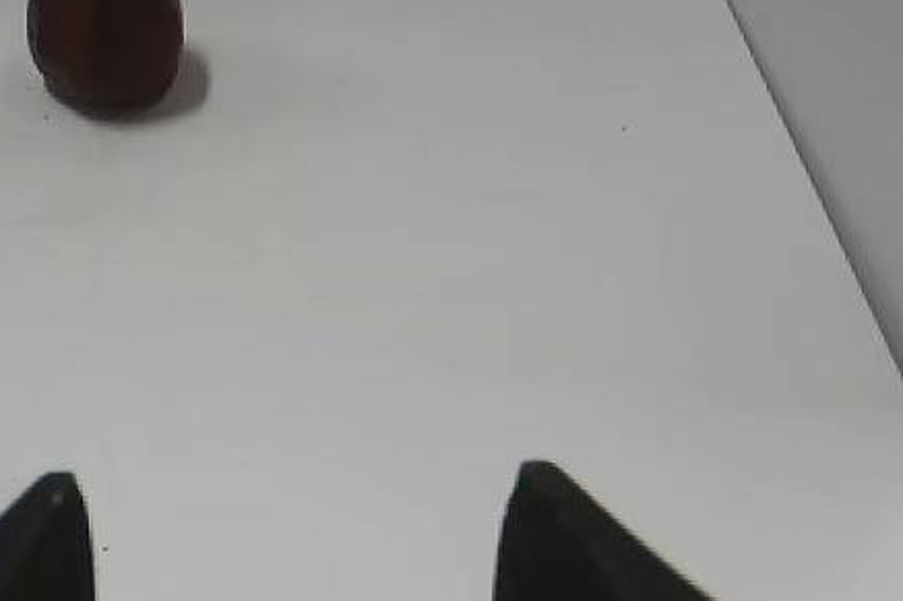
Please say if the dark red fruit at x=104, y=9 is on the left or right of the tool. left
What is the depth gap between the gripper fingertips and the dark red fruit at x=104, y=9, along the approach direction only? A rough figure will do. roughly 38 cm
